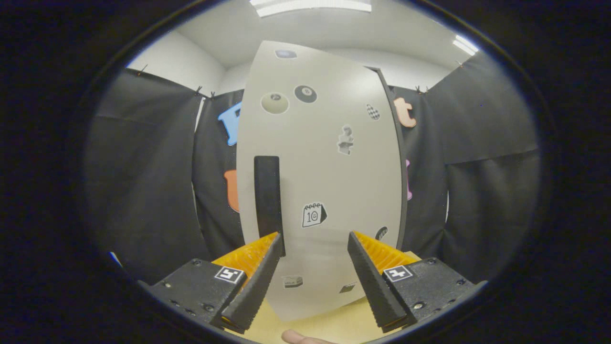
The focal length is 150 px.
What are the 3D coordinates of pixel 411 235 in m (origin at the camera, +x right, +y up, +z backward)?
(0.710, -0.491, -0.811)

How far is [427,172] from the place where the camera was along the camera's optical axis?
81.8 cm

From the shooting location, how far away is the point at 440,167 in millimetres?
793

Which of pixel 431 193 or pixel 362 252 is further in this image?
pixel 431 193

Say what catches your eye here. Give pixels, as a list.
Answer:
- small calendar (313, 215)
- black handle (267, 196)
- shoe cabinet door (324, 177)

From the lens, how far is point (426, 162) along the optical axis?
0.820m

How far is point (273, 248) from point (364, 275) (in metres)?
0.085

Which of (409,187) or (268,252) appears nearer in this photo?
(268,252)

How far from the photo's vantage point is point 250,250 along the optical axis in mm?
108

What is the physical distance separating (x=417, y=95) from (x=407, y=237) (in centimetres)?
121.8

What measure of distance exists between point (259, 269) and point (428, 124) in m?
1.258

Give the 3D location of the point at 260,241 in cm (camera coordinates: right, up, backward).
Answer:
(-4.7, -7.5, -13.0)

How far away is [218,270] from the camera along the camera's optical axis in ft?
0.204

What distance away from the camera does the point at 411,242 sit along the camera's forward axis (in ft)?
2.634

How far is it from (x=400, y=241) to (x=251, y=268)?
421 mm

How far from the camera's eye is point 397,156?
0.352m

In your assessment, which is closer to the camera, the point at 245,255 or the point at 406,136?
the point at 245,255

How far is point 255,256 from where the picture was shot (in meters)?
0.102
